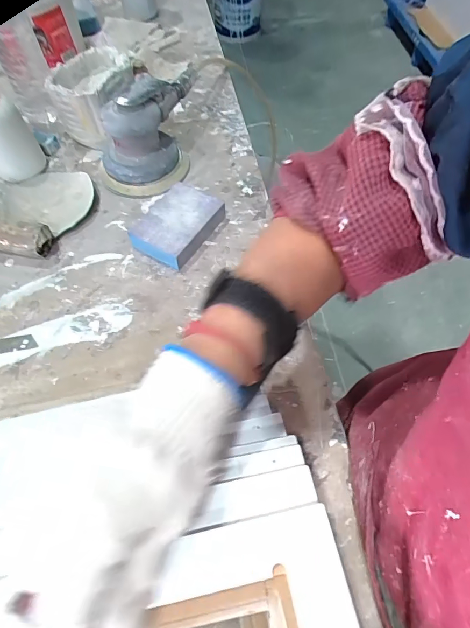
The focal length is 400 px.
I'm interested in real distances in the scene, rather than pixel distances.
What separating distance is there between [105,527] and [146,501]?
0.020 m

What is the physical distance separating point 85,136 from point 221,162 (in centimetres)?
19.1

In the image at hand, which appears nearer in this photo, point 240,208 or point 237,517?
point 237,517

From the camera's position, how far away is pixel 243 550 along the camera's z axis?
21.2 cm

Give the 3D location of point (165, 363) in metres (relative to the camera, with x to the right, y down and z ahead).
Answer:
(-0.040, 0.028, 0.230)

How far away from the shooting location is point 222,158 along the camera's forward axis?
553mm

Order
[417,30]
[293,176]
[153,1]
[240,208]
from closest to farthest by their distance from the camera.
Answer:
[293,176] < [240,208] < [153,1] < [417,30]

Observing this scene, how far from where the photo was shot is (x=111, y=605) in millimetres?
177

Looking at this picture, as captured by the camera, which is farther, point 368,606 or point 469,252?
point 368,606

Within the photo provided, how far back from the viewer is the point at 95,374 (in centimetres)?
39.5

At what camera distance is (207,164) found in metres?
0.545

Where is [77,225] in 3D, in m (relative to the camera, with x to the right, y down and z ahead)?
(-0.194, -0.108, 0.493)

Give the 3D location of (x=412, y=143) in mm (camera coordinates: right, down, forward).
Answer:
(89, -86, 202)

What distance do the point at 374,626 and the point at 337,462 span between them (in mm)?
113

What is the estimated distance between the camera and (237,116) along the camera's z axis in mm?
601

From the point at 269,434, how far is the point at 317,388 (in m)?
0.112

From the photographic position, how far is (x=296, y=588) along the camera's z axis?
0.663 feet

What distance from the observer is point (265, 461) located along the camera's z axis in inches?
10.11

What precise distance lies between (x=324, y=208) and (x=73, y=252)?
344mm

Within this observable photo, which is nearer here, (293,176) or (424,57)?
(293,176)

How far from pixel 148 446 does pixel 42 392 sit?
0.241 meters

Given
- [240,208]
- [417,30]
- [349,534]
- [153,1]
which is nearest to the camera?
[349,534]

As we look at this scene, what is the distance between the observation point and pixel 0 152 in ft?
1.686
